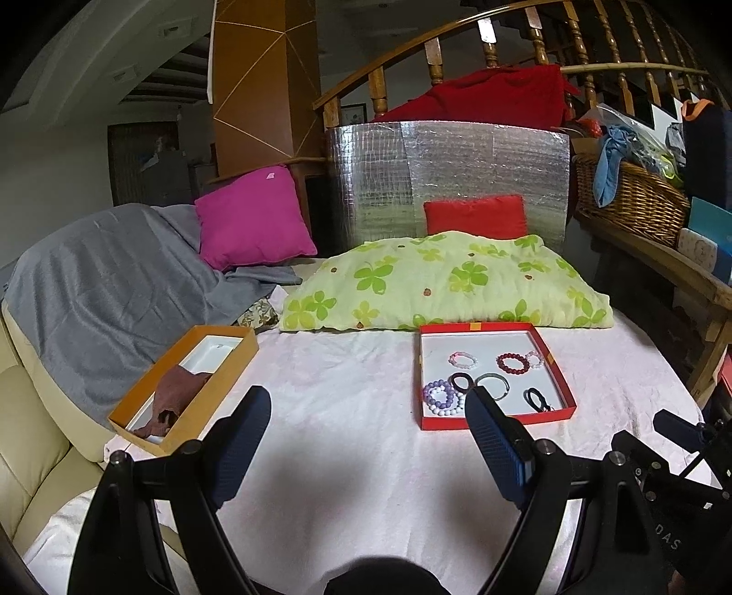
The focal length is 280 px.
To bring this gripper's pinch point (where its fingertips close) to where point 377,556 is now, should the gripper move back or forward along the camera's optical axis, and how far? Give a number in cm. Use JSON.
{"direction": "forward", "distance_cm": 11.0}

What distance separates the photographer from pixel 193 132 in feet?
10.602

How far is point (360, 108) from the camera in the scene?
3466 mm

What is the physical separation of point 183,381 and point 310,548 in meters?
0.398

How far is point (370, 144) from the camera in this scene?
1.002m

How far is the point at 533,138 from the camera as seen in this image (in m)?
0.798

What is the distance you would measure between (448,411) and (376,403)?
0.122m

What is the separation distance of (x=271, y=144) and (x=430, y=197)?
674mm

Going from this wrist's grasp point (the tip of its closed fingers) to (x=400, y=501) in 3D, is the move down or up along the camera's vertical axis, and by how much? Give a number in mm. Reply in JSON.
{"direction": "down", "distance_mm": 207}

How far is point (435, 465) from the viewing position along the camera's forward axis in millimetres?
344

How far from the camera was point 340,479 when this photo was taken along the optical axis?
33.9cm

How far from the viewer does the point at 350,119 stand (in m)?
3.580

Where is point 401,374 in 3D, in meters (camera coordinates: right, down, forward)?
(0.068, 0.114, 0.526)

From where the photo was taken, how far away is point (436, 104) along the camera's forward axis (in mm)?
863

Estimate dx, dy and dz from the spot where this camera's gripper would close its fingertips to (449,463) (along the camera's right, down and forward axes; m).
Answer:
(0.119, 0.175, 0.213)

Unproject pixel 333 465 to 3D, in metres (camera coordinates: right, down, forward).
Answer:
(-0.046, 0.217, 0.360)

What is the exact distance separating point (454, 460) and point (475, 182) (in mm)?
1031

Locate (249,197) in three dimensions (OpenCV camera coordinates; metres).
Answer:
(-0.396, -0.399, 0.842)

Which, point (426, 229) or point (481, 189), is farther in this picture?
point (426, 229)

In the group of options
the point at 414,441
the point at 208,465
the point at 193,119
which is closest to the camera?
the point at 208,465

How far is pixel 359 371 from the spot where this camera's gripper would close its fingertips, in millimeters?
419

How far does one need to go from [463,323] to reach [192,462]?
604 mm

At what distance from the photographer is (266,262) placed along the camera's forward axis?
0.873m

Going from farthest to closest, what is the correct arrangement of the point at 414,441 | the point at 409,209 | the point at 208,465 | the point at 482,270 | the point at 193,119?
the point at 193,119, the point at 409,209, the point at 482,270, the point at 414,441, the point at 208,465

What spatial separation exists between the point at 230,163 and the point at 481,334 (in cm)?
111.3

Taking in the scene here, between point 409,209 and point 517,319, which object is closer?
point 517,319

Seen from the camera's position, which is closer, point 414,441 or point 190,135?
point 414,441
